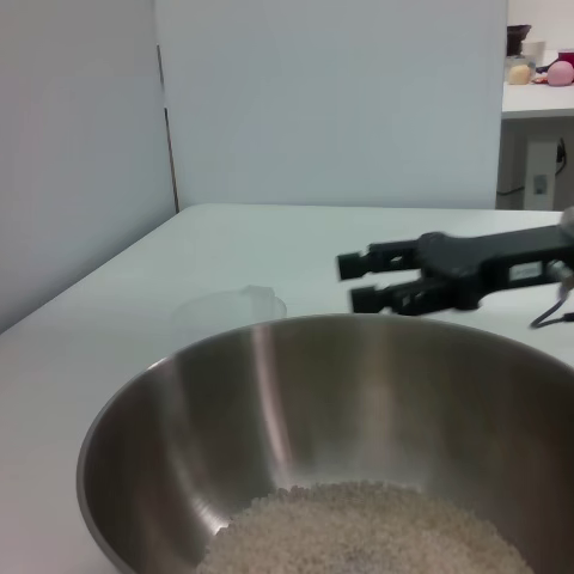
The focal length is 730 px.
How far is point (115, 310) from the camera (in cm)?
65.3
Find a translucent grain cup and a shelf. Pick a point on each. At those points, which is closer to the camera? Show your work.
Translucent grain cup: at (225, 313), depth ≈ 60.2 cm
Shelf: at (568, 92), depth ≈ 171.5 cm
Comparison: 60.2 < 171.5
Answer: translucent grain cup
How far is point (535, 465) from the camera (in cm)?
33.6
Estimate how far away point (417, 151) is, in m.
0.833
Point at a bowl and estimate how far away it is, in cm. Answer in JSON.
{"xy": [346, 383], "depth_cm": 40.4}
